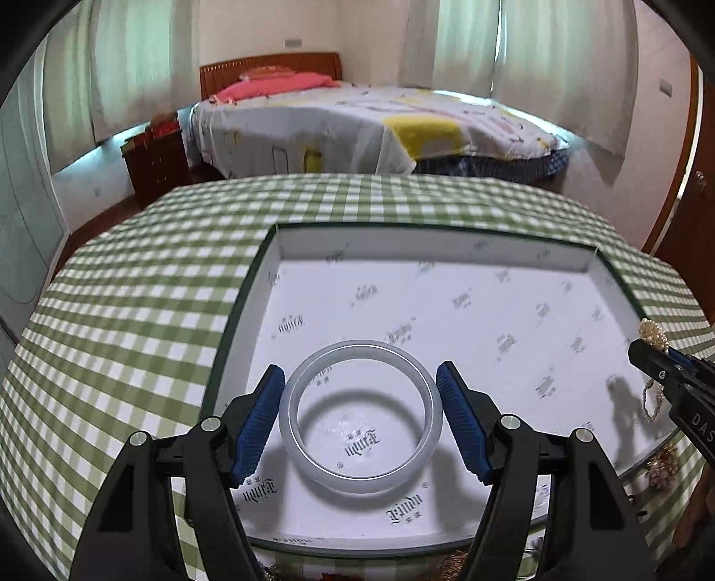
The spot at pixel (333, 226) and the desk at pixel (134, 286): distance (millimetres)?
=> About 212 mm.
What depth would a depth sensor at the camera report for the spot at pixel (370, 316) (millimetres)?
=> About 188 mm.
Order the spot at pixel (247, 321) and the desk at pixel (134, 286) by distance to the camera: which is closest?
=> The spot at pixel (247, 321).
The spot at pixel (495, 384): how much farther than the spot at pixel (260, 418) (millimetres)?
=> About 69 mm.
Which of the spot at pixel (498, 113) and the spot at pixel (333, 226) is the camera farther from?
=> The spot at pixel (498, 113).
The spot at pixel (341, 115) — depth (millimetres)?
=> About 464 mm.
